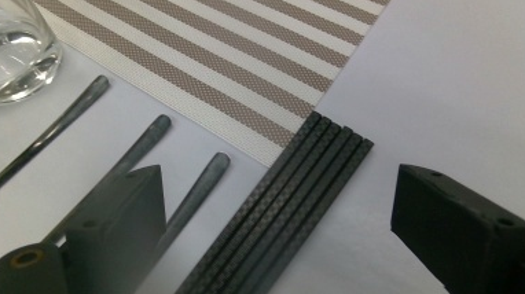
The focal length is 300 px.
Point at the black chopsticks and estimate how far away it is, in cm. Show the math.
Pixel: (283, 224)
Endpoints: (235, 214), (292, 258)
Apparent span = sqrt((292 - 235)**2 + (258 - 214)**2) = 72 px
Actual span ~ 3.4 cm
Depth = focal length * actual span / apparent span = 300 * 3.4 / 72 = 14.2 cm
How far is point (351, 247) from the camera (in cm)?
14.3
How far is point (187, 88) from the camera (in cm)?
18.4
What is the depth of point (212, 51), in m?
0.196
